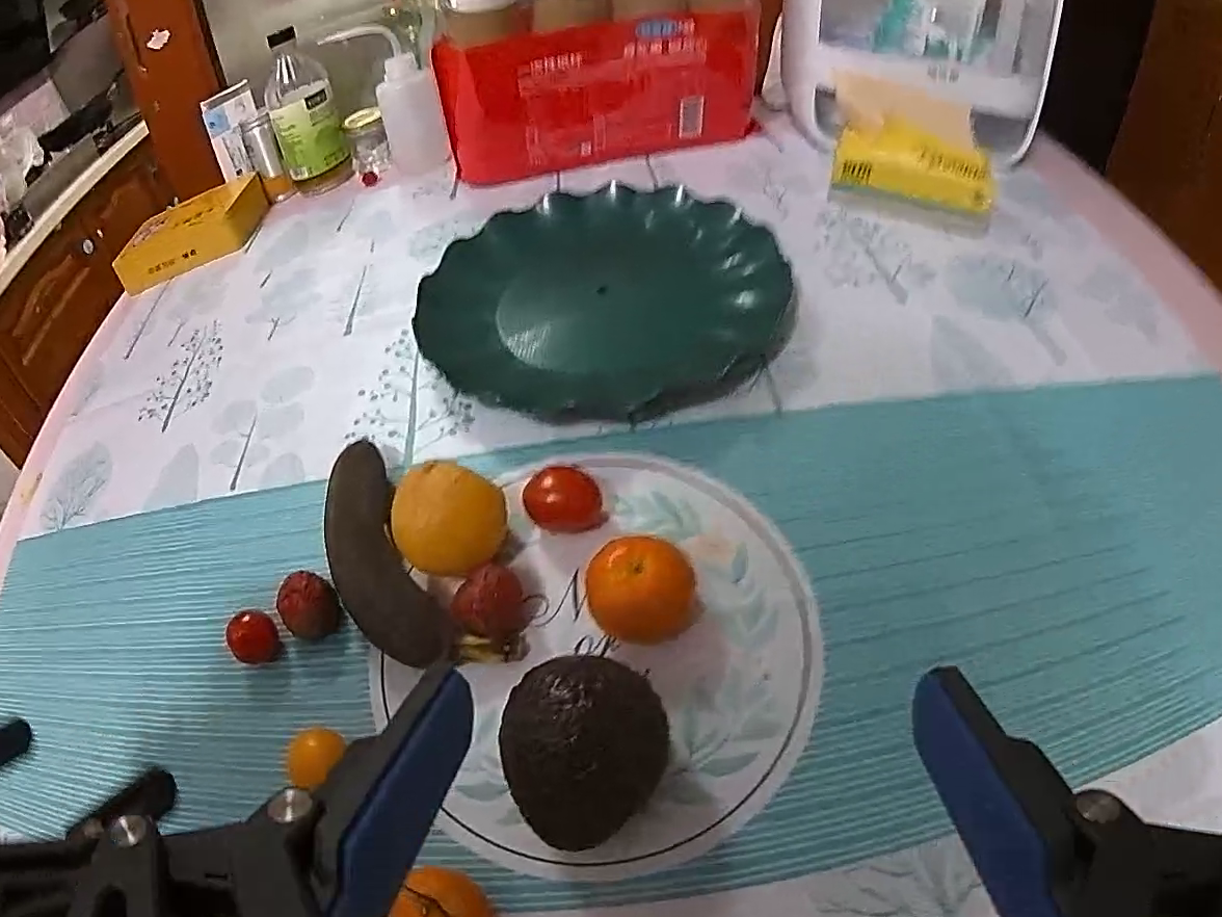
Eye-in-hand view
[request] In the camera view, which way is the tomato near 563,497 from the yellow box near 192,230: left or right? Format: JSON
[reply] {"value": "right"}
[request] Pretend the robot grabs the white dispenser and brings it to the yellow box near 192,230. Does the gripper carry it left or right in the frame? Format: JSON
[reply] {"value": "left"}
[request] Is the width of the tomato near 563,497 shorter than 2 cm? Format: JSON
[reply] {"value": false}
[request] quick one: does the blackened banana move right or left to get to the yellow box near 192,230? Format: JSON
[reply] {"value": "left"}
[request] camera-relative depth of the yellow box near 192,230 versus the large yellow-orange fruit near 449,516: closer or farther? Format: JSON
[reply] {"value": "farther"}
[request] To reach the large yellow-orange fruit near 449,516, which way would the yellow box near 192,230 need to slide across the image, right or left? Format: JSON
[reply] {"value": "right"}
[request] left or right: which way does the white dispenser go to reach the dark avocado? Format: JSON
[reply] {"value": "left"}
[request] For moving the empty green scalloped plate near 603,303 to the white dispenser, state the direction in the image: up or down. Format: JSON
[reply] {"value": "up"}
